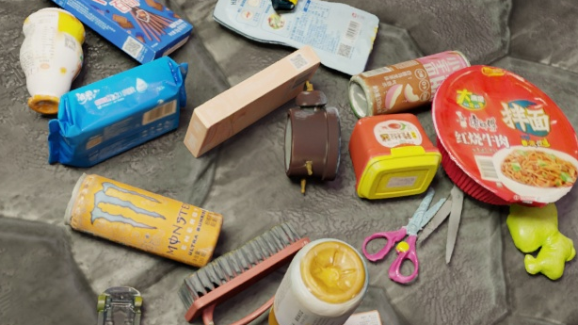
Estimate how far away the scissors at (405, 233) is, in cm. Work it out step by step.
Edge pixels: (366, 260), (446, 197)
True size across the line of sight ≈ 11.5 cm
Apparent size = sqrt((446 - 366)^2 + (260 - 197)^2) = 102 px
Focal length ≈ 860 px
Distance from the camera = focal length * true size / apparent size = 860 * 11.5 / 102 = 97.0 cm
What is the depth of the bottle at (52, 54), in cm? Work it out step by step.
Edge pixels: (54, 7), (47, 114)
True size across the line of sight ≈ 11.2 cm
Apparent size = sqrt((54 - 47)^2 + (114 - 7)^2) = 107 px
Distance from the camera = focal length * true size / apparent size = 860 * 11.2 / 107 = 90.0 cm
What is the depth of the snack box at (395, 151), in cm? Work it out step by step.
Edge pixels: (349, 156), (441, 156)
True size across the line of sight ≈ 10.4 cm
Apparent size = 441 - 349 = 92 px
Distance from the camera = focal length * true size / apparent size = 860 * 10.4 / 92 = 97.2 cm
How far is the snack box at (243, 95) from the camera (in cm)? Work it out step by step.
Edge pixels: (184, 141), (318, 57)
True size across the line of sight ≈ 17.3 cm
Apparent size = sqrt((318 - 184)^2 + (141 - 57)^2) = 158 px
Distance from the camera = focal length * true size / apparent size = 860 * 17.3 / 158 = 94.2 cm
